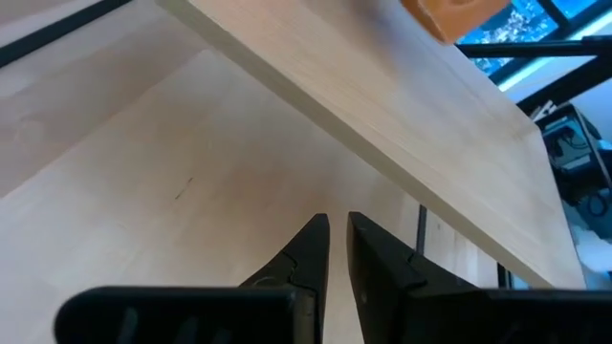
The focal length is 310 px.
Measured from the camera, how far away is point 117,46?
26.6 cm

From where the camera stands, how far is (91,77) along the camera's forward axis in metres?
0.241

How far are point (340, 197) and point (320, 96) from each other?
0.657ft

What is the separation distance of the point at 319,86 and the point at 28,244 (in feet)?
0.619

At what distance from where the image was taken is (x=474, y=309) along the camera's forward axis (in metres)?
0.043

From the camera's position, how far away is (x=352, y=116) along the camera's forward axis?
0.492ft

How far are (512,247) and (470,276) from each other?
252mm

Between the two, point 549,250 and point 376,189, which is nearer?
point 549,250

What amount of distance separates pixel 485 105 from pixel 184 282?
0.895ft

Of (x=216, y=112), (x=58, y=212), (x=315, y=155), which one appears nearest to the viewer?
(x=58, y=212)

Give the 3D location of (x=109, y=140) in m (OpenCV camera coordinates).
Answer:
(-0.148, -0.026, 0.228)

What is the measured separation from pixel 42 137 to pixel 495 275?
518mm

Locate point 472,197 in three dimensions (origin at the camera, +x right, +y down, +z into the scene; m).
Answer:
(0.095, 0.012, 0.177)

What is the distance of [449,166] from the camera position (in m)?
0.179

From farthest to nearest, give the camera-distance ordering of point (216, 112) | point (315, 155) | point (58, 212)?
point (315, 155) > point (216, 112) > point (58, 212)

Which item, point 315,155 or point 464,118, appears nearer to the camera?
point 464,118

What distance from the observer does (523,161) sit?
248 millimetres

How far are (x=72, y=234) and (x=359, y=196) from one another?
0.258 metres

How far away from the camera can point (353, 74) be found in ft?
0.551

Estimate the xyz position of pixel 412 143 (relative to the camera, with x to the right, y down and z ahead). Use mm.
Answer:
(56, -17, 168)

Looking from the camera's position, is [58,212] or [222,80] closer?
[58,212]

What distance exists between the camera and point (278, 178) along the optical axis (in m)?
0.299

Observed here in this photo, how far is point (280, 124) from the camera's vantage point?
1.090 ft
